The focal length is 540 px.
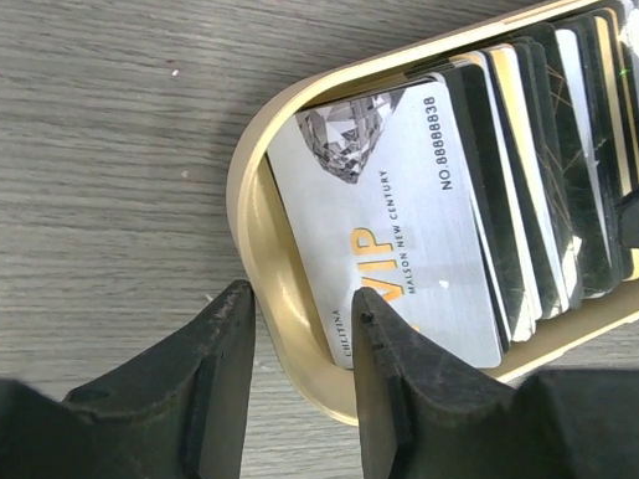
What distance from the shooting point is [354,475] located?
0.691 feet

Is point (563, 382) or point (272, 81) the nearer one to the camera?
point (563, 382)

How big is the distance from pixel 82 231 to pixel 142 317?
0.03 meters

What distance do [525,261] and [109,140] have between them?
0.13 metres

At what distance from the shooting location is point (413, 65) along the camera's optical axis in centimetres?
14.5

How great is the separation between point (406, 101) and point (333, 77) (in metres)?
0.02

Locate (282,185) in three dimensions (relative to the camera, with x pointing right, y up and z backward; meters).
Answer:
(-0.010, 0.015, -0.148)

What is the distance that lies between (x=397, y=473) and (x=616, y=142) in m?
0.13

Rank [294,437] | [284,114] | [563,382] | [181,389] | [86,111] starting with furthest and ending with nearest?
[294,437] → [86,111] → [284,114] → [181,389] → [563,382]

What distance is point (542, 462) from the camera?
36 millimetres

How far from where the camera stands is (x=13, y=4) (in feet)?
0.46

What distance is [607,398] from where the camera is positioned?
33 millimetres

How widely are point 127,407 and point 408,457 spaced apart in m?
0.03

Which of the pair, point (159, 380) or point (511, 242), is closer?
point (159, 380)

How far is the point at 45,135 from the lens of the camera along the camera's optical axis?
0.15 m

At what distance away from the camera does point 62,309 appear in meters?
0.16

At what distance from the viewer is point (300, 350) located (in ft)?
0.51

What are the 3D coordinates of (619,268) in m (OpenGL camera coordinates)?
(0.092, -0.009, -0.165)

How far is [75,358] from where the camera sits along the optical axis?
16.9cm

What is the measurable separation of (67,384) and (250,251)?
0.08 meters

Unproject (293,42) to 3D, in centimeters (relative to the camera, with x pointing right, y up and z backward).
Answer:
(-0.8, 6.1, -16.4)

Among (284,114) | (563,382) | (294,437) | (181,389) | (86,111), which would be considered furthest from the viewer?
(294,437)

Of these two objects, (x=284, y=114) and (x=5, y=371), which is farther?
(x=5, y=371)
